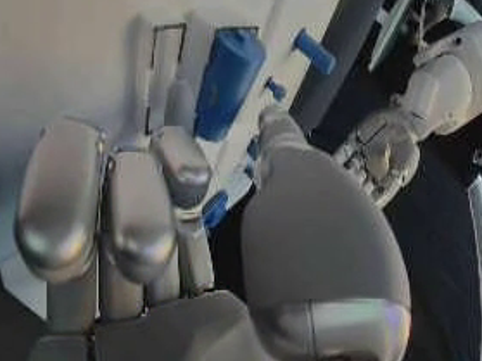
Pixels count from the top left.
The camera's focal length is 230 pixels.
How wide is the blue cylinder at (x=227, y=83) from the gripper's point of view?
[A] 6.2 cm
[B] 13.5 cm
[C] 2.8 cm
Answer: C
